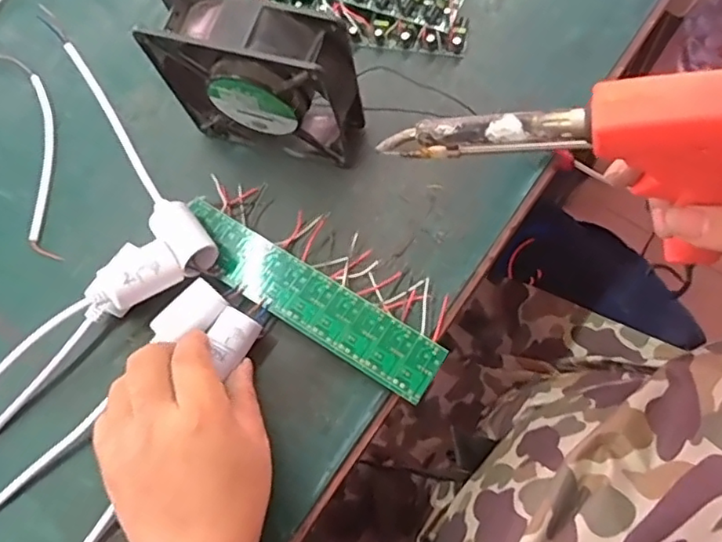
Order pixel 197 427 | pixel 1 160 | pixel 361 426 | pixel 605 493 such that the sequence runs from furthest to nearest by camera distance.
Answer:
pixel 1 160 > pixel 361 426 > pixel 197 427 > pixel 605 493

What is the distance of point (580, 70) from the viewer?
46.4 cm

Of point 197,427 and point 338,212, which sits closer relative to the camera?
point 197,427

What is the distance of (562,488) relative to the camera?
1.007 feet

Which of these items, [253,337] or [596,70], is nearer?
[253,337]

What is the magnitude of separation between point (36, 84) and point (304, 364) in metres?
0.316

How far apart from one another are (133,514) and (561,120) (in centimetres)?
28.8

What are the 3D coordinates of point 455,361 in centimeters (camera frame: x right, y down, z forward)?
(9.4, 9.0, 59.2)

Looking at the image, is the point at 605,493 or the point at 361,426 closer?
the point at 605,493

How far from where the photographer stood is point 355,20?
47.1cm

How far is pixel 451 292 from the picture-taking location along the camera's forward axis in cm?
40.3

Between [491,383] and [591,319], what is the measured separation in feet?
0.358

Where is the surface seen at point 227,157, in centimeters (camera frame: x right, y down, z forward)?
(-9.8, -8.5, 45.1)

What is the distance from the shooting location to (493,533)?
0.339m

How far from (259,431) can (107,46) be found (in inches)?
13.61

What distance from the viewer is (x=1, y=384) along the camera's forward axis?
395 mm

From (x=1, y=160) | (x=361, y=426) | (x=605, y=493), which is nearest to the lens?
(x=605, y=493)

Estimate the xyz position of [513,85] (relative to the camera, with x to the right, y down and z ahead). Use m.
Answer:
(0.119, -0.144, 0.456)

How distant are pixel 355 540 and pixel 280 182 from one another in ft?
0.984

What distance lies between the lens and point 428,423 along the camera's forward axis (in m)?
0.580

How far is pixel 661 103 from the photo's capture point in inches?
9.30

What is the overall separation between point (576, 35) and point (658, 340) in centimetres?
26.9

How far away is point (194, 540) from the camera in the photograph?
310 mm
